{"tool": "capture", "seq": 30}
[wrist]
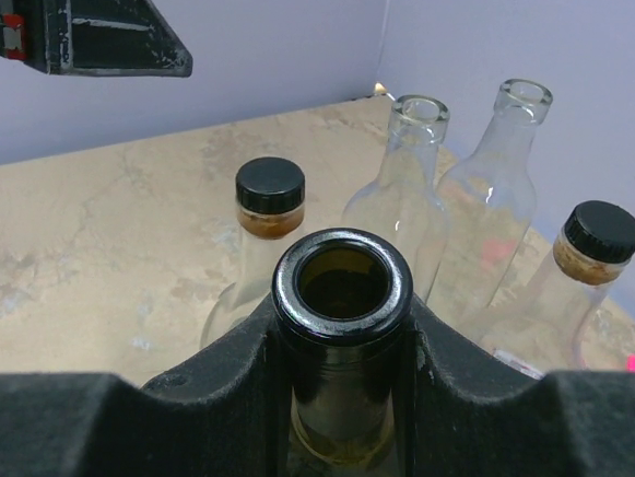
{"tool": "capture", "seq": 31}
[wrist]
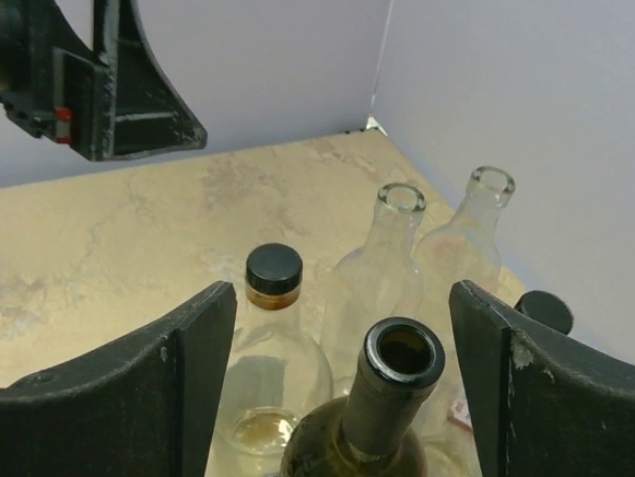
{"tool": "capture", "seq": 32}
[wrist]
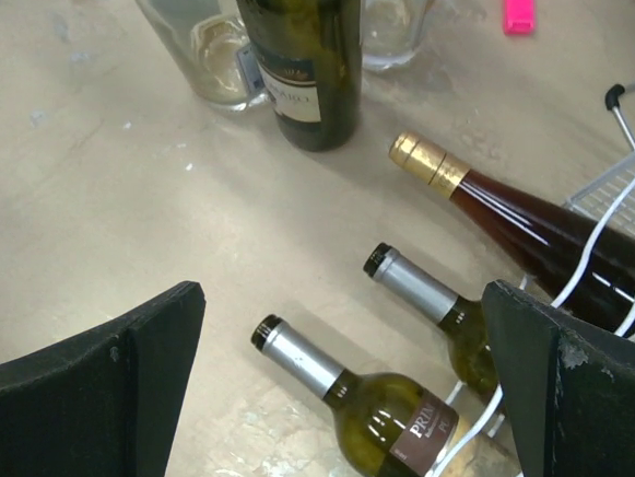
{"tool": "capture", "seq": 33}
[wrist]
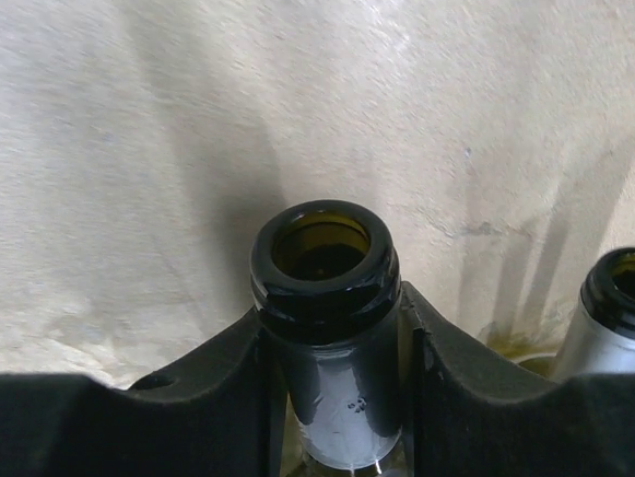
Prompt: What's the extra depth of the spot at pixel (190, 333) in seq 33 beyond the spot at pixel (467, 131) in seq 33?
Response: about 0.8 inches

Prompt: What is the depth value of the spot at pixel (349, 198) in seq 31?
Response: about 26.9 inches

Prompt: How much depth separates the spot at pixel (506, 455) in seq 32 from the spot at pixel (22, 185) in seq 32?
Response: about 5.4 inches

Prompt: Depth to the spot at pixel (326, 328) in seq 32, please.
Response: about 15.3 inches

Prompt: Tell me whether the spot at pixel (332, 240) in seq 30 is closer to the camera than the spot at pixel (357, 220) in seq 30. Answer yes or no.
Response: yes

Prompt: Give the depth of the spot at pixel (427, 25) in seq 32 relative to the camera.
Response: about 17.4 inches

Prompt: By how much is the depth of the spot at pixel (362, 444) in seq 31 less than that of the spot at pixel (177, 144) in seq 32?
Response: 9.6 inches

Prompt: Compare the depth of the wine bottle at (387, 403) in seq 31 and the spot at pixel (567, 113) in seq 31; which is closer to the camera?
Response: the wine bottle at (387, 403) in seq 31

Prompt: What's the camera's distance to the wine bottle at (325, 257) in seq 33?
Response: about 4.7 inches

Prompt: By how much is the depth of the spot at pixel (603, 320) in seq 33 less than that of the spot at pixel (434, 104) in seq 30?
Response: 4.2 inches

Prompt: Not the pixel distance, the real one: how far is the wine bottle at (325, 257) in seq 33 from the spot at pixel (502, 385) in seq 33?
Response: about 2.3 inches

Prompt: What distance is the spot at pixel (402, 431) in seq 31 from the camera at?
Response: about 7.2 inches

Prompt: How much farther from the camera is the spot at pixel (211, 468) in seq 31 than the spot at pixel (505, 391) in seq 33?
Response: 13.3 inches

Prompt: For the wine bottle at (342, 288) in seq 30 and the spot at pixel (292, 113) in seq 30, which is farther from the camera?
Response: the spot at pixel (292, 113) in seq 30

